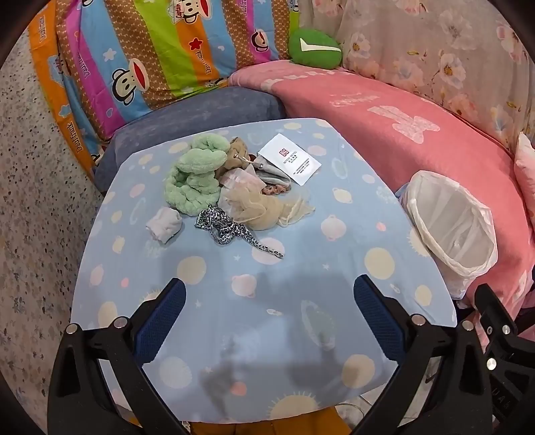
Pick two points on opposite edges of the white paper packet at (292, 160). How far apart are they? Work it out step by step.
Physical size ≈ 11.4 cm
Edges: (267, 142), (312, 175)
Size in pixels = √((312 - 267)² + (175 - 142)²) = 56 px
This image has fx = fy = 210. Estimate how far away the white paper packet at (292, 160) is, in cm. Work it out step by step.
Distance = focal length × physical size / size in pixels = 210 × 11.4 / 56 = 42.8 cm
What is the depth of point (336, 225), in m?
0.32
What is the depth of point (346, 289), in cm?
25.6
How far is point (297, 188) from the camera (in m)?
0.39
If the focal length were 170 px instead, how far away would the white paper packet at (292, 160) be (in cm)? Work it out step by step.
Distance = focal length × physical size / size in pixels = 170 × 11.4 / 56 = 34.6 cm
